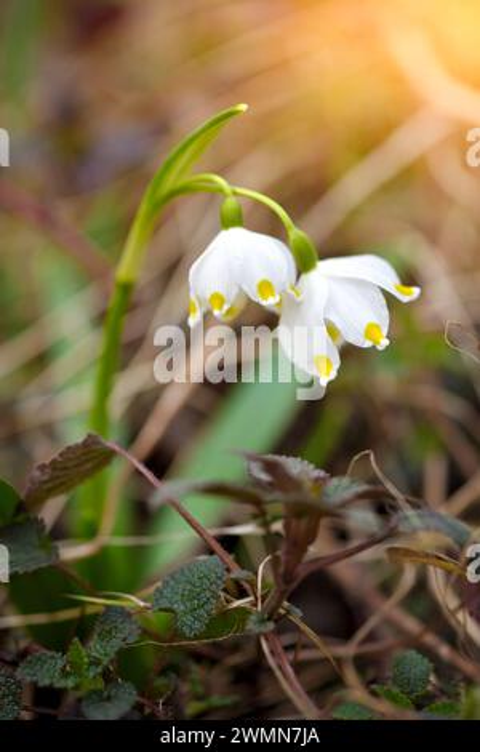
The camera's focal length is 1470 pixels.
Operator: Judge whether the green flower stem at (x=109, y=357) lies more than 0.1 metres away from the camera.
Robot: yes
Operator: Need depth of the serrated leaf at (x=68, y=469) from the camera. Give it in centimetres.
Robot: Roughly 25.0 centimetres from the viewpoint.
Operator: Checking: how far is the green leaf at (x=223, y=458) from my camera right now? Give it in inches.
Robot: I'd say 13.4 inches.
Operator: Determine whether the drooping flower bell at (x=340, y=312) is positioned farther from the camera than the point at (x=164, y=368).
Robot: no
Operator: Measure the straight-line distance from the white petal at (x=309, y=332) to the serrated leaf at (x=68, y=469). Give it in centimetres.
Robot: Just about 4.8 centimetres.
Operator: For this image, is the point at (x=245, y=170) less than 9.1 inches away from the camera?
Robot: no
